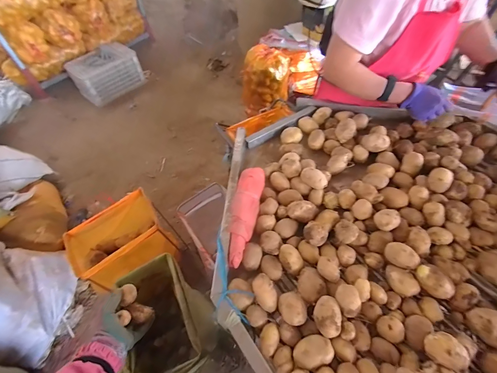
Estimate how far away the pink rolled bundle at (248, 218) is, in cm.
67.3
